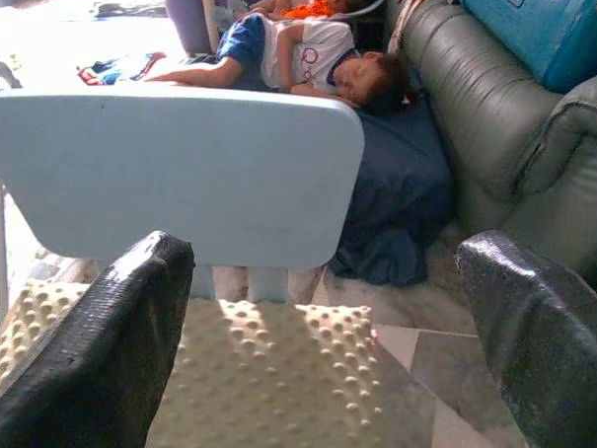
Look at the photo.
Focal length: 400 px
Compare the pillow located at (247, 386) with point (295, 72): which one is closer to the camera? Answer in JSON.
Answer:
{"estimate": "pillow located at (247, 386)"}
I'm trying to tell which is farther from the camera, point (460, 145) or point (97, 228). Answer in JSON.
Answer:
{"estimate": "point (460, 145)"}
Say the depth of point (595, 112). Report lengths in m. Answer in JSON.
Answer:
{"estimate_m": 0.583}
